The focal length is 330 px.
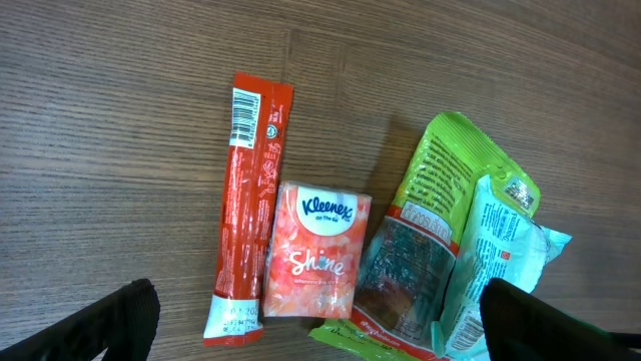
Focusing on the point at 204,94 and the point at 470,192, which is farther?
the point at 470,192

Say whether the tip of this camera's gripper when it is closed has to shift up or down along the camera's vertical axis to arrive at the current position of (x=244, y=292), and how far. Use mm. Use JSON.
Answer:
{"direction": "down", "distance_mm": 28}

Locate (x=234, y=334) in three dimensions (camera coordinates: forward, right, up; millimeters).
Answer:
(182, -49, -86)

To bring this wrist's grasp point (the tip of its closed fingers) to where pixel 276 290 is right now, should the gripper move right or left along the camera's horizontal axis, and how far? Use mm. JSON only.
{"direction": "left", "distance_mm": 23}

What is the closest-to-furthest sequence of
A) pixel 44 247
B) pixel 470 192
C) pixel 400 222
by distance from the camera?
1. pixel 44 247
2. pixel 400 222
3. pixel 470 192

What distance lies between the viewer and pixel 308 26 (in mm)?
200

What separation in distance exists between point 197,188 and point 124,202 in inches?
1.46

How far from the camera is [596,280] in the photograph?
329mm

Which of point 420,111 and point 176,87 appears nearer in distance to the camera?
point 176,87

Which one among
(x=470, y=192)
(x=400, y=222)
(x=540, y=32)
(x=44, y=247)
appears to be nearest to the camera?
(x=44, y=247)

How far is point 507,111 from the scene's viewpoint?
0.872 ft

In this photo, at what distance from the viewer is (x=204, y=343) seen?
18.8cm

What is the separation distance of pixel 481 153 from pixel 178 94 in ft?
0.658

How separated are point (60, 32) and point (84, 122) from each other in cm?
4.3

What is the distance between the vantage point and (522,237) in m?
0.215

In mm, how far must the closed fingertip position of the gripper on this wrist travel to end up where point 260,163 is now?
106

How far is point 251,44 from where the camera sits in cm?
18.8

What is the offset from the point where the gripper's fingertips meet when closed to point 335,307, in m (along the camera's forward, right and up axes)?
(0.093, 0.009, -0.039)

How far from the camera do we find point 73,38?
15.7cm

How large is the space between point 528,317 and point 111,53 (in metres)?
0.202

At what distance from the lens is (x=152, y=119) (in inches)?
6.76

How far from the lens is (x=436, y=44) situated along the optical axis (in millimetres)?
235

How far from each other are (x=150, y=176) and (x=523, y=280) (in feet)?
0.755

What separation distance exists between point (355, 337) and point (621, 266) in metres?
0.328

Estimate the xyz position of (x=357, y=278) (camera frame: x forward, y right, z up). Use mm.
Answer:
(211, 23, -63)

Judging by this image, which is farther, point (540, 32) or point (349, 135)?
point (540, 32)

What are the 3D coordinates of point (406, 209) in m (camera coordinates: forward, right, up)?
(0.209, 0.054, -0.018)
